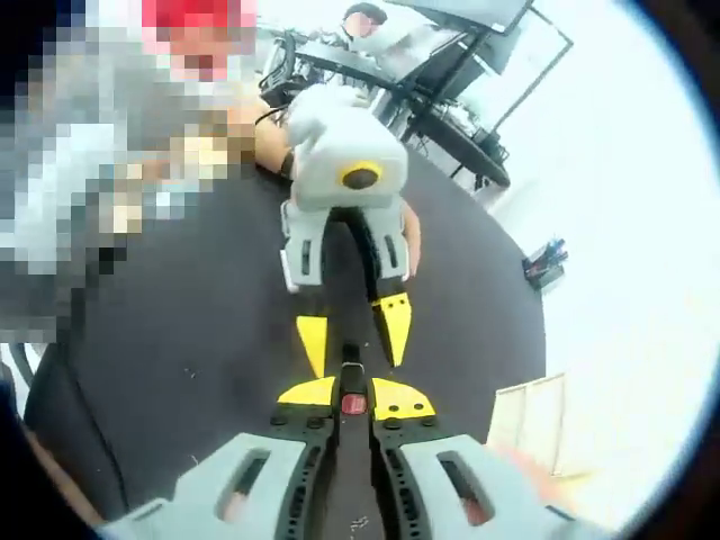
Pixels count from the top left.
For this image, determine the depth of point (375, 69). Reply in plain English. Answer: Somewhere near 0.488 m.
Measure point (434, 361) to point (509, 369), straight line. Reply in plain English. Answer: It comes to 0.178 m.
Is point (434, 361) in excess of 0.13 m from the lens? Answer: Yes.
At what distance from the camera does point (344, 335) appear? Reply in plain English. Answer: Point (344, 335) sits about 0.223 m away.
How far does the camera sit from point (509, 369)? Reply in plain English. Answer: I'd say 0.310 m.
